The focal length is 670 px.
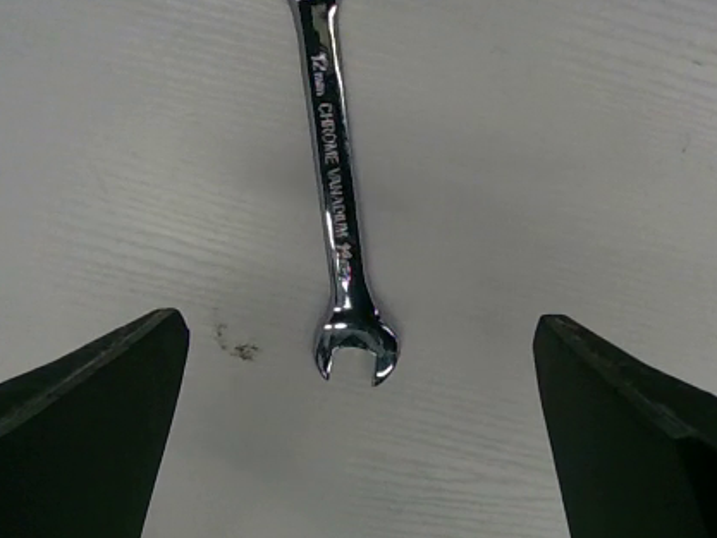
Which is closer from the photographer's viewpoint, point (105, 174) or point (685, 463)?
point (685, 463)

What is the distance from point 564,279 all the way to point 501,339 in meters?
0.03

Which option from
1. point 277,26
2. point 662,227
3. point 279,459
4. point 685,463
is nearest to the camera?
point 685,463

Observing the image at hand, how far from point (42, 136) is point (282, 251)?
0.261 feet

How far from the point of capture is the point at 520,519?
26.1 centimetres

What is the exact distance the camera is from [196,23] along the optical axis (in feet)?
0.62

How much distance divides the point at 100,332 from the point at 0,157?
0.06 meters

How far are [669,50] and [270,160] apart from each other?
4.86 inches

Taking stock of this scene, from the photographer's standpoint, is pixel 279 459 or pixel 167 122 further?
pixel 279 459

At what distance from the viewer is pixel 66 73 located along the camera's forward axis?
195mm

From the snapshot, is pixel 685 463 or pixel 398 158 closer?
pixel 685 463

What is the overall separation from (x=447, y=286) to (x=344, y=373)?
4.8cm

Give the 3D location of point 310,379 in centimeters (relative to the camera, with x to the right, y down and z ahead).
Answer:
(-1.7, 3.8, 23.6)

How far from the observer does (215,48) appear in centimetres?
19.3

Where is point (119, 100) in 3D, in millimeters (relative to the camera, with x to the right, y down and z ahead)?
(-70, -50, 198)

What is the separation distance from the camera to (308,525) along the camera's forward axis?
26.1 cm

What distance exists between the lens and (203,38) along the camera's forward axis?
0.628ft

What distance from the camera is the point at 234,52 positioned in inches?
7.59

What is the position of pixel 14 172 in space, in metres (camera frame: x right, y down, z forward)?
(-0.105, -0.029, 0.207)

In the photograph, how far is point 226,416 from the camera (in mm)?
242

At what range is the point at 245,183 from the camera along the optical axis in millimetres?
208

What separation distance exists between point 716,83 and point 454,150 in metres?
0.08

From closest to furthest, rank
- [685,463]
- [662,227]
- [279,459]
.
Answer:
[685,463]
[662,227]
[279,459]
